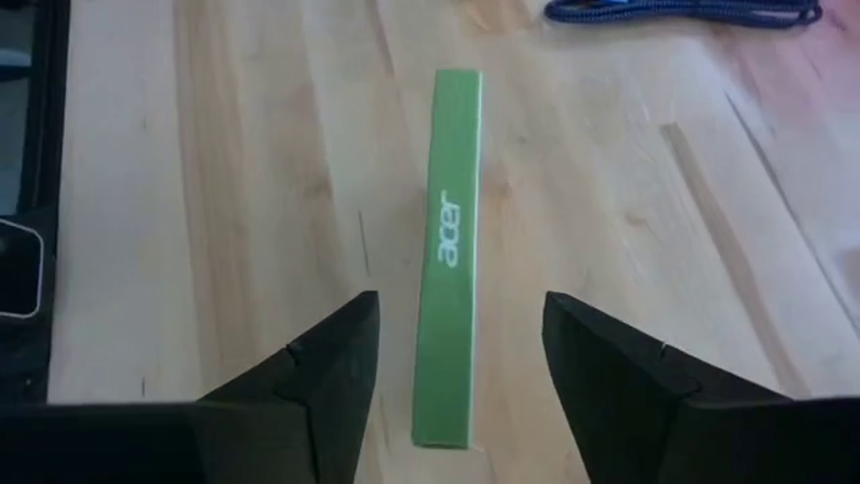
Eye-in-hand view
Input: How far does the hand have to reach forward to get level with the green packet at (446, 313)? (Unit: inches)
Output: Roughly 0.4 inches ahead of the tips.
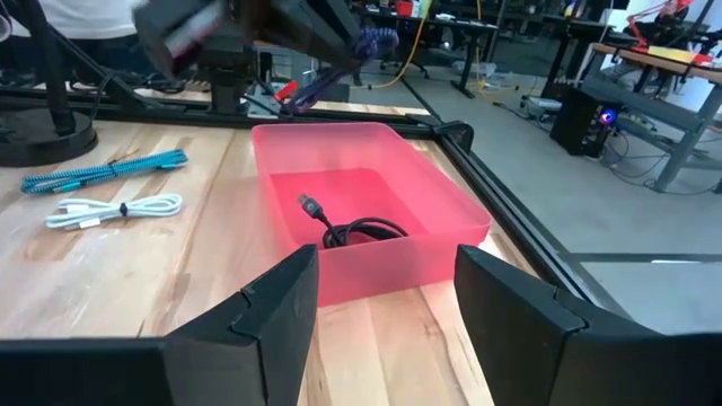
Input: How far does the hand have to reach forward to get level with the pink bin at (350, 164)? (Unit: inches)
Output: Roughly 16.7 inches ahead of the tips.
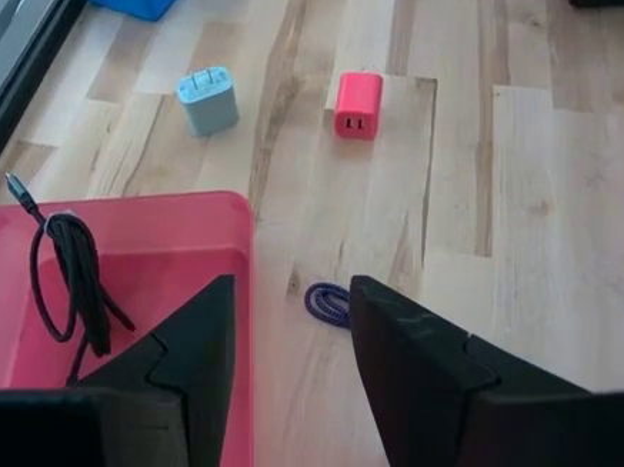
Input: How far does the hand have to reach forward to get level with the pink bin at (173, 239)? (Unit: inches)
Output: Roughly 8.2 inches ahead of the tips.
